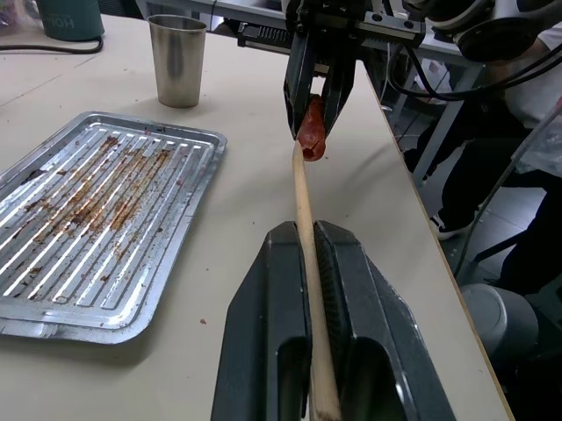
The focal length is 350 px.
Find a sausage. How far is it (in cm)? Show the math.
Pixel: (311, 136)
Opposite edges: (299, 128), (324, 128)
Apparent size = 324 − 299 = 25 px
Actual size ≈ 1.3 cm
Distance = focal length × actual size / apparent size = 350 × 1.3 / 25 = 18.2 cm
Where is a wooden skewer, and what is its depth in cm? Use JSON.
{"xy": [325, 403], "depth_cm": 6.1}
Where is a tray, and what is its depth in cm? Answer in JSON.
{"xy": [98, 205], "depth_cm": 24.6}
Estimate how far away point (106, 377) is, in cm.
16.3
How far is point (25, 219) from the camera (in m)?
0.226
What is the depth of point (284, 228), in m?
0.090
